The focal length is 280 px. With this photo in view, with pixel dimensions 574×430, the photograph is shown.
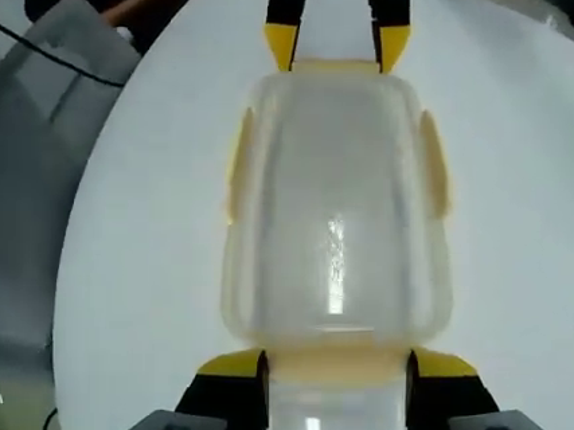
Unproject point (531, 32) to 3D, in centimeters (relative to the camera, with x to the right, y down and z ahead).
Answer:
(46.2, -38.3, 31.9)

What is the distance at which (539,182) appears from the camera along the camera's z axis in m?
0.204

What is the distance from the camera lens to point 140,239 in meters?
0.225

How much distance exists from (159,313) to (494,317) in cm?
26.3

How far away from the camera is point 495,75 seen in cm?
26.3

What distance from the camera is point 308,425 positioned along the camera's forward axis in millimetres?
159

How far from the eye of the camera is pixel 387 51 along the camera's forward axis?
0.157 meters

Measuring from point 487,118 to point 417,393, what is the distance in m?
0.289

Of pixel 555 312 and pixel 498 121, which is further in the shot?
pixel 498 121

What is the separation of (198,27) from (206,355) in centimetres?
41.8

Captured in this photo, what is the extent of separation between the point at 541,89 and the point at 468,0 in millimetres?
265

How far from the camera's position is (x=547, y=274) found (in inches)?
6.73

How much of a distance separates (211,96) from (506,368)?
0.374 metres

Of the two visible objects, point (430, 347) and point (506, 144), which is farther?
point (506, 144)

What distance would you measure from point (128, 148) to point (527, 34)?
2.230ft

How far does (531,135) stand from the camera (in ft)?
0.739

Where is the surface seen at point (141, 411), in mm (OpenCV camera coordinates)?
(-128, 156, 171)

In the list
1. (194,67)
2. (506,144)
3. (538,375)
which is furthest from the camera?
(194,67)

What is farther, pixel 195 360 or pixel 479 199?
pixel 479 199

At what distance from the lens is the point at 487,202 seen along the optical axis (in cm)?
20.3

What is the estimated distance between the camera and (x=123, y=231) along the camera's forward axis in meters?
0.230

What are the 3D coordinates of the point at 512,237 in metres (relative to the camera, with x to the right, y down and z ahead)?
(0.192, 0.018, 0.189)

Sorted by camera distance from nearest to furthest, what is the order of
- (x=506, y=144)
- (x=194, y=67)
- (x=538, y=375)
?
(x=538, y=375), (x=506, y=144), (x=194, y=67)
